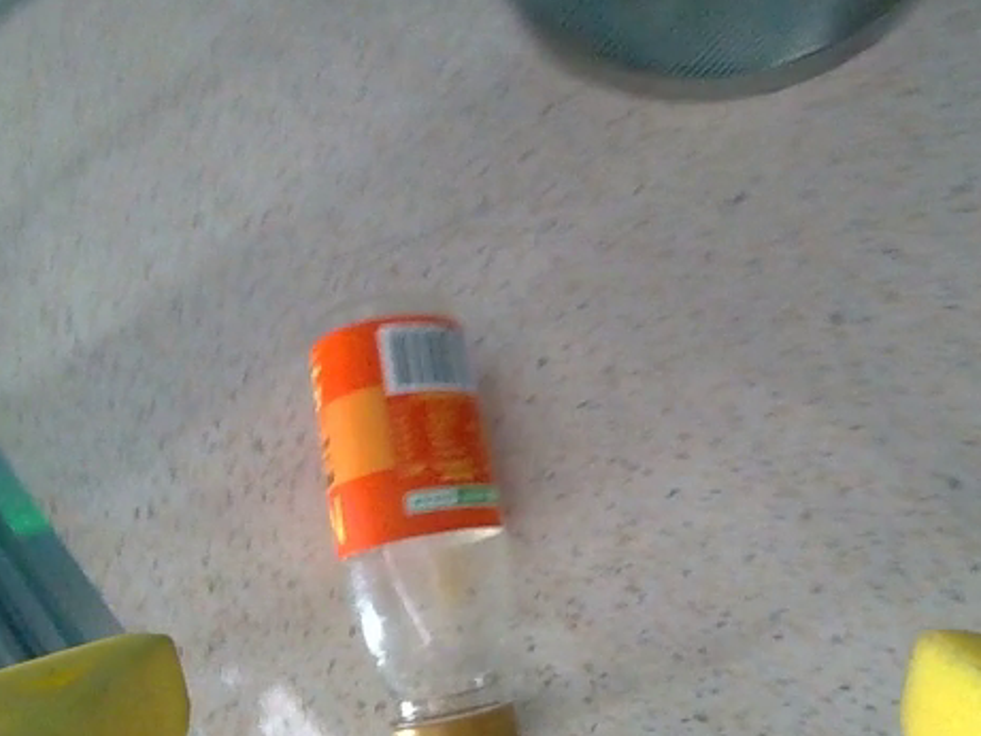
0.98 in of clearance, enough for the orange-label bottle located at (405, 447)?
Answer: Nope
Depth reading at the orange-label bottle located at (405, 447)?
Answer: 10.6 in
